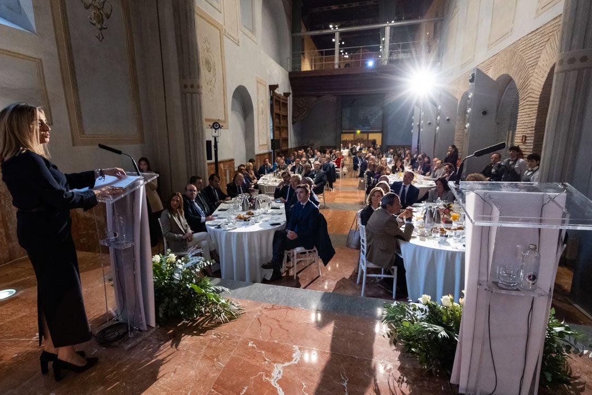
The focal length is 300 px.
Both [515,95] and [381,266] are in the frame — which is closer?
[381,266]

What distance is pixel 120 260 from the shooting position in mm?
2247

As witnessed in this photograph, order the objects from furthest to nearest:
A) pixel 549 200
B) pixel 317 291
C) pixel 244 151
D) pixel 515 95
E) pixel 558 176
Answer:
pixel 244 151 > pixel 515 95 > pixel 558 176 > pixel 317 291 > pixel 549 200

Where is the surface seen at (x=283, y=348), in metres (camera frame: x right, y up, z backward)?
(-0.10, -1.18, -2.36)

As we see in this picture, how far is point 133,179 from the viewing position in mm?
2101

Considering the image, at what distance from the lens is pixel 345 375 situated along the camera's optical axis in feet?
6.89

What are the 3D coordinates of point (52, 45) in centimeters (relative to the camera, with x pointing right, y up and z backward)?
(-358, 222, -433)

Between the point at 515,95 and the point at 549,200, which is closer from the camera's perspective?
the point at 549,200

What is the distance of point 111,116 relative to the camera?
214 inches

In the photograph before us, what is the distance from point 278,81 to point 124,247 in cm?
1339

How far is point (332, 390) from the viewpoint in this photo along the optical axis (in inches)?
77.7

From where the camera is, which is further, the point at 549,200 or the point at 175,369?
the point at 175,369

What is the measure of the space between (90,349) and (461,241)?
366cm

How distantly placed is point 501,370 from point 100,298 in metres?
3.40

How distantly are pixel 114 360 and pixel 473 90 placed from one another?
31.7 ft

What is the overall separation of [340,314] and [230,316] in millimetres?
1022

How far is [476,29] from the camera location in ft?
31.5

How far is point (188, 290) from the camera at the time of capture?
2715mm

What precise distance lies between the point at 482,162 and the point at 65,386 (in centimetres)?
965

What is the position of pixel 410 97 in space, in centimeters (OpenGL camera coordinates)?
(765, 672, -2079)

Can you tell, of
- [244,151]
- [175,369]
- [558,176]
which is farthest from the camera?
[244,151]

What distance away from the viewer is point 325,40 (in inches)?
875

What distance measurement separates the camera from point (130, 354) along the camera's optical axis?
2240mm
